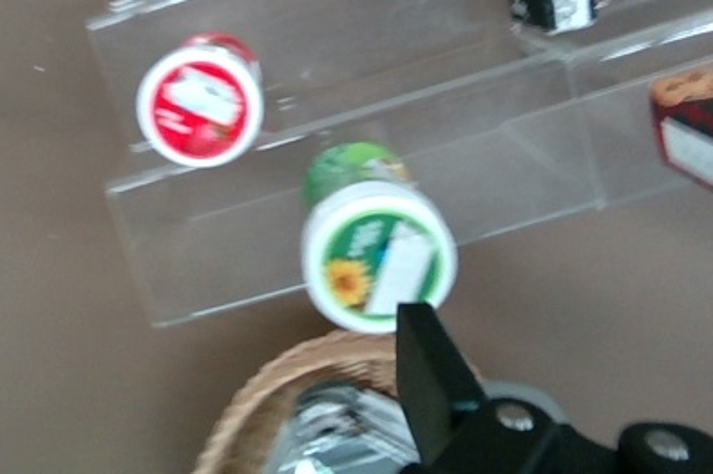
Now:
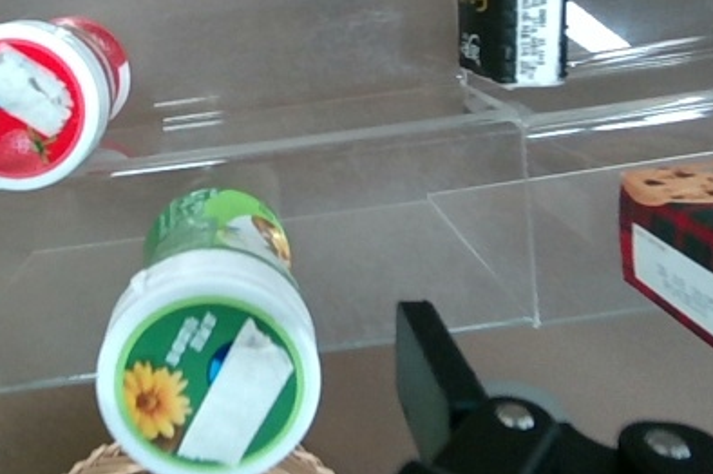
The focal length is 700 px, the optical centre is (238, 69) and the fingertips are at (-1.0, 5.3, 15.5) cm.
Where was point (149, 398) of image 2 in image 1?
[342, 281]
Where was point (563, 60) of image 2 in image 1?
[592, 5]
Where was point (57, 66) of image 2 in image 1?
[224, 75]
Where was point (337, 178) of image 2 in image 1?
[433, 121]
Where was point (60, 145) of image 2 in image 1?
[236, 130]
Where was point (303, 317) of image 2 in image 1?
[435, 214]
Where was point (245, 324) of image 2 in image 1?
[396, 224]
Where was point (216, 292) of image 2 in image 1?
[374, 206]
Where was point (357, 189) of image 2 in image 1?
[449, 127]
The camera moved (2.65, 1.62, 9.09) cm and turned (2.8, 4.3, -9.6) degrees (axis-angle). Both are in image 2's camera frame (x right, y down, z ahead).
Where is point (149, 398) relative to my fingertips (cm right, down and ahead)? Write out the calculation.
Match in image 1: (342, 281)
Lens distortion: small
Without the rotation = (342, 281) rotated by (-2.8, -4.3, 9.6) degrees = (250, 328)
Disparity in x = 250 - 149 = 101 px
Pixels from centre = 250 - 238 = 12 px
Depth = (focal length * move right - pixels from centre * move ahead) / disparity = (700 * 2.65 - 12 * 9.09) / 101 = (1855 - 109.08) / 101 = 1745.92 / 101 = 17.3 cm
Right of the camera = (x - centre x) * depth / focal length = (149 - 238) * 17.3 / 700 = -2.2 cm
Down from the camera = (y - centre y) * depth / focal length = (398 - 69) * 17.3 / 700 = 8.1 cm
From the fingertips = (right, down, depth) - fingertips = (-2.2, 8.1, 17.3) - (-1.0, 5.3, 15.5) = (-1.2, 2.8, 1.8) cm
Between the fingers? no
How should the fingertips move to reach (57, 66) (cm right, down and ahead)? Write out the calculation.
Match in image 1: (224, 75)
Lens distortion: small
Without the rotation = (224, 75) rotated by (-2.8, -4.3, 9.6) degrees = (168, 102)
Disparity in x = 168 - 57 = 111 px
Pixels from centre = 168 - 238 = -70 px
Depth = (focal length * move right - pixels from centre * move ahead) / disparity = (700 * 2.65 - (-70) * 9.09) / 111 = (1855 - (-636.3)) / 111 = 2491.3 / 111 = 22.4 cm
Right of the camera = (x - centre x) * depth / focal length = (57 - 238) * 22.4 / 700 = -5.8 cm
Down from the camera = (y - centre y) * depth / focal length = (66 - 69) * 22.4 / 700 = -0.1 cm
From the fingertips = (right, down, depth) - fingertips = (-5.8, -0.1, 22.4) - (-1.0, 5.3, 15.5) = (-4.8, -5.4, 6.9) cm
Between the fingers? no
